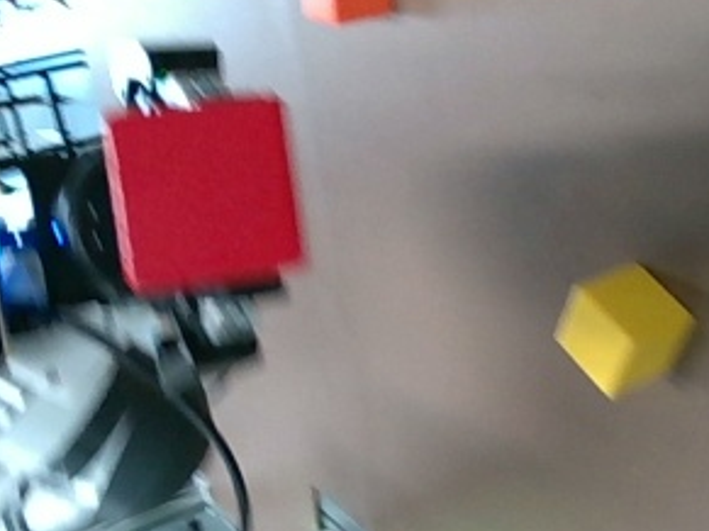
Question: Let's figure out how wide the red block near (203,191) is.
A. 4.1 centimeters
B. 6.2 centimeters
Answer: A

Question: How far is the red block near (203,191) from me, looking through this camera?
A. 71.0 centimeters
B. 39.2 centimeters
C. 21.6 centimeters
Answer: C

